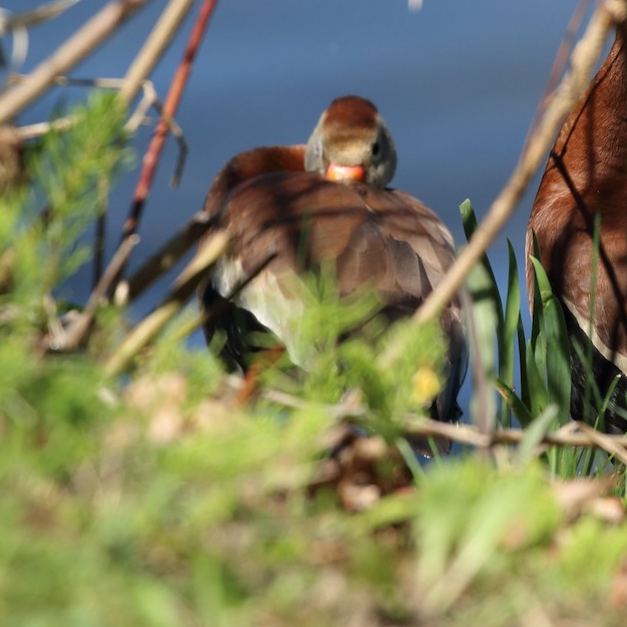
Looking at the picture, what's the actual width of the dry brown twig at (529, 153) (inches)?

0.4 inches wide.

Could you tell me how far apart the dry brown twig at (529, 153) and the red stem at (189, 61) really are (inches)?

9.2 inches or so.

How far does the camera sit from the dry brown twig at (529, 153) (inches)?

The depth is 42.9 inches.

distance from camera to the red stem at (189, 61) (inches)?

47.2 inches, roughly.

